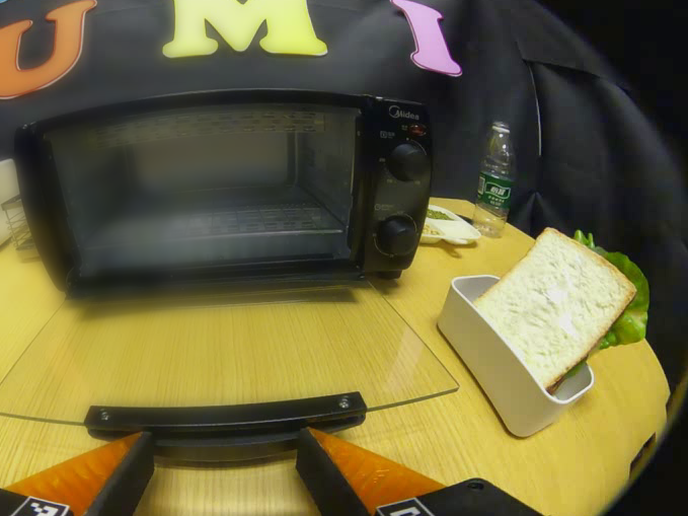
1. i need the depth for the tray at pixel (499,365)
It's roughly 196 millimeters from the lens.
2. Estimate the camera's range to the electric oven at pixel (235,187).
It's 421 millimeters away.
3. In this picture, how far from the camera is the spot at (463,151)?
Approximately 793 millimeters.
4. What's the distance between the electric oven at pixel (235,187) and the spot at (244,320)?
Around 255 millimeters.
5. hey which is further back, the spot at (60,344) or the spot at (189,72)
The spot at (189,72) is deeper.
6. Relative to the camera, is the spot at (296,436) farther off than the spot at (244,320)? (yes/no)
no
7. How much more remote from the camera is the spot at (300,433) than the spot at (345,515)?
The spot at (300,433) sits 57 millimeters further back.
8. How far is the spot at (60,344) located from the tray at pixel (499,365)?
Straight line: 334 millimeters.
